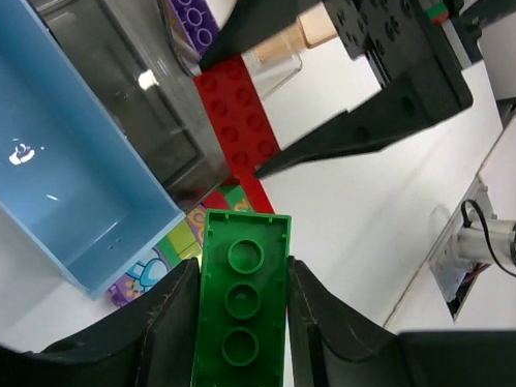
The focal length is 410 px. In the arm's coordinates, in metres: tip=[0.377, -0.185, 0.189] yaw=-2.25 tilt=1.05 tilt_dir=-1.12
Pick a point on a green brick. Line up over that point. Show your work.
Green brick: pixel (239, 356)
Going straight down, the gripper lands at: (242, 268)
Error right in the image: about -0.008 m
Error up in the image: about -0.028 m
Image right, in the arm's axes = (cos(yaw), sin(yaw)) = (cos(-2.25), sin(-2.25)) = (-0.628, -0.778)
Image up, in the arm's axes = (-sin(yaw), cos(yaw)) = (0.778, -0.628)
Move = error right * image right + error up * image up = -0.008 * (-0.628, -0.778) + (-0.028) * (0.778, -0.628) = (-0.017, 0.024) m
Goal = tip + move = (0.377, -0.185) + (-0.017, 0.024) = (0.360, -0.161) m
Distance to move = sqrt((-0.017)^2 + 0.024^2) = 0.029 m
Lined up to begin with (within 0.02 m)? 0.029 >= 0.02, so no
